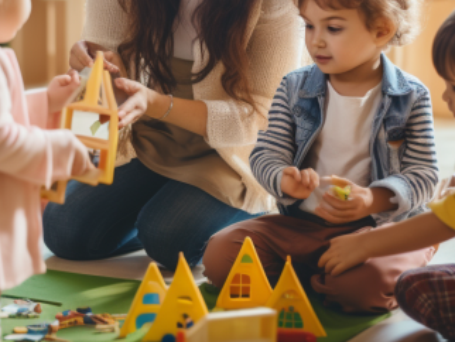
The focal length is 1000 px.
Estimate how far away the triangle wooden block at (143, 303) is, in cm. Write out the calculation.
Endpoints: (155, 262), (121, 337)
Physical size ≈ 12.6 cm
Apparent size = sqrt((155 - 121)^2 + (337 - 262)^2) = 82 px
Distance = focal length * physical size / apparent size = 1000 * 12.6 / 82 = 153.7 cm
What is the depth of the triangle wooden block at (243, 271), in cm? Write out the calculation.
Endpoints: (249, 237), (216, 309)
Physical size ≈ 12.5 cm
Apparent size = sqrt((249 - 216)^2 + (309 - 237)^2) = 79 px
Distance = focal length * physical size / apparent size = 1000 * 12.5 / 79 = 158.2 cm
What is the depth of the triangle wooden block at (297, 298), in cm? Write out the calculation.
Endpoints: (287, 256), (324, 336)
Physical size ≈ 13.2 cm
Apparent size = sqrt((324 - 287)^2 + (336 - 256)^2) = 88 px
Distance = focal length * physical size / apparent size = 1000 * 13.2 / 88 = 150.0 cm
